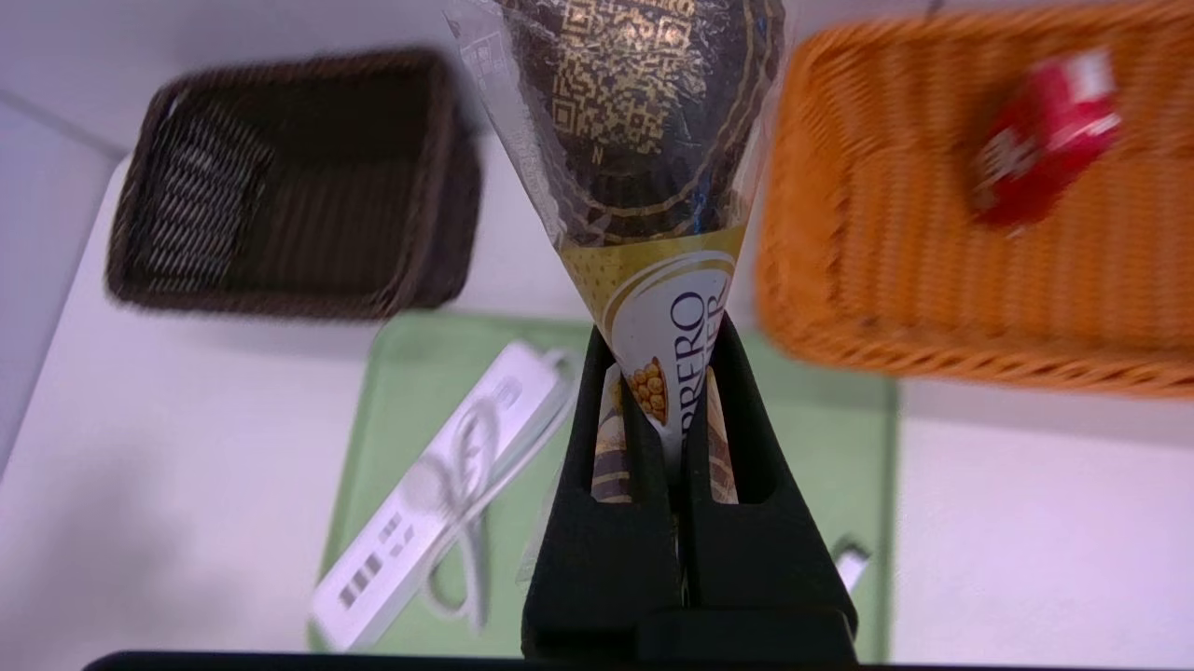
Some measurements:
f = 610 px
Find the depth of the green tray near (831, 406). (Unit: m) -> The green tray near (831, 406) sits about 0.369m away.
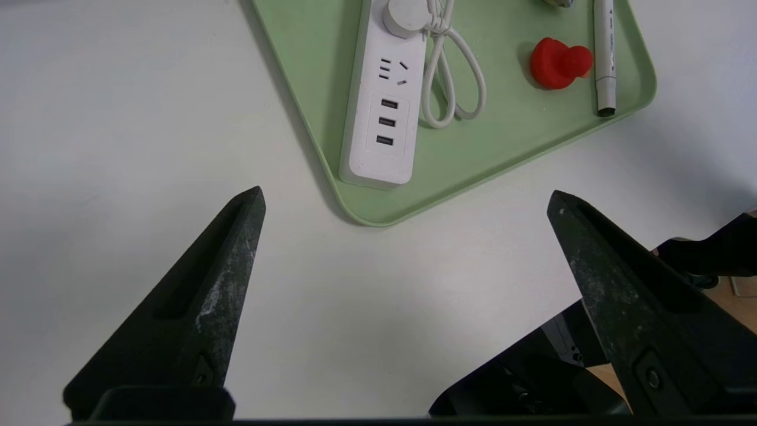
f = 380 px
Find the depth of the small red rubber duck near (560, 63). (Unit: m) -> The small red rubber duck near (560, 63) sits about 0.342m away.
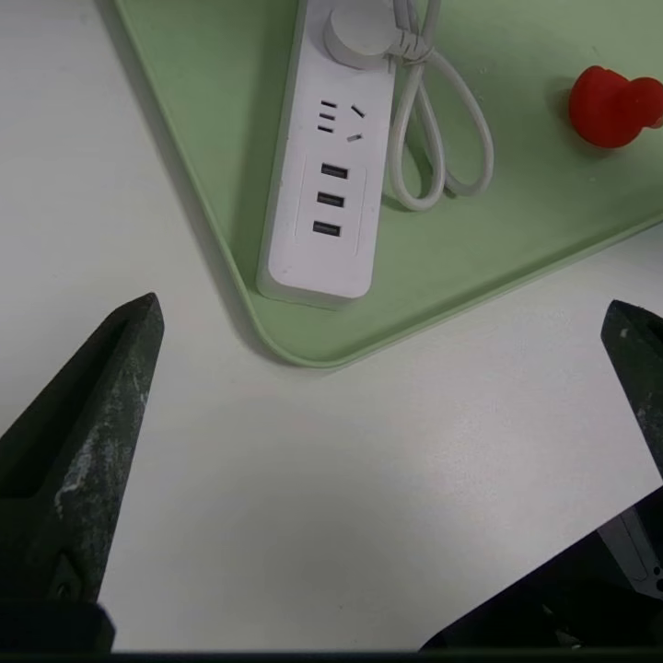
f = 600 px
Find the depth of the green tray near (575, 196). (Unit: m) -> The green tray near (575, 196) sits about 0.347m away.
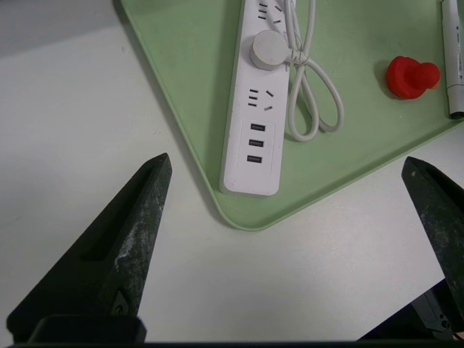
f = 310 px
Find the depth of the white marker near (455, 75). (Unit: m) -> The white marker near (455, 75) sits about 0.354m away.
